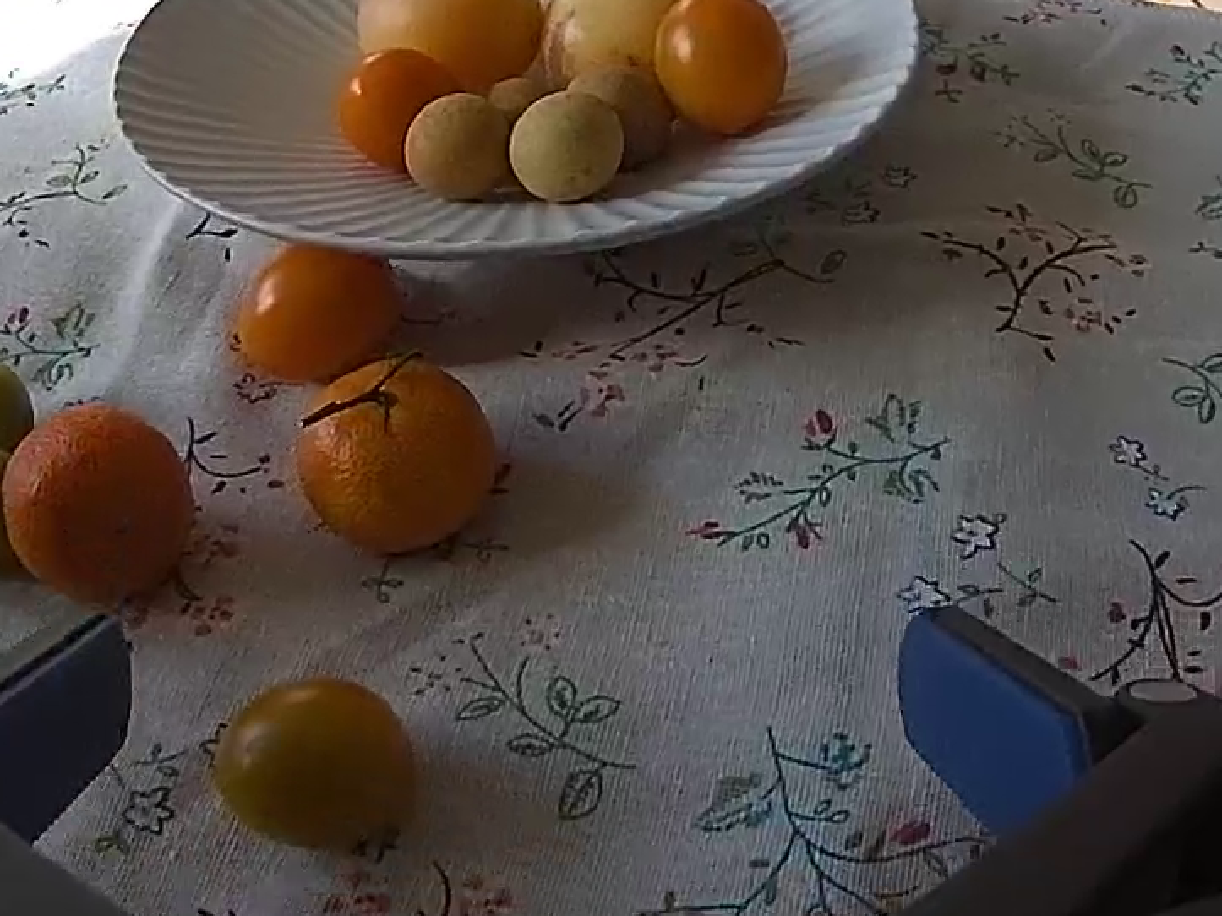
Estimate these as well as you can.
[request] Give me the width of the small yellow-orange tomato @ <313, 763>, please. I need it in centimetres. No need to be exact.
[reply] 3 cm
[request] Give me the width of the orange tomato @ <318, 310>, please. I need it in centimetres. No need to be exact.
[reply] 4 cm
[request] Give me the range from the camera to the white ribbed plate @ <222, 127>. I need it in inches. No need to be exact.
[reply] 12 in
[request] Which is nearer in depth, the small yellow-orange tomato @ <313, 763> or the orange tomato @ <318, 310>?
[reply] the small yellow-orange tomato
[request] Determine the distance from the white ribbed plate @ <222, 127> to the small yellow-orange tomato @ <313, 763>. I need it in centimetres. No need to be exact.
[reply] 18 cm
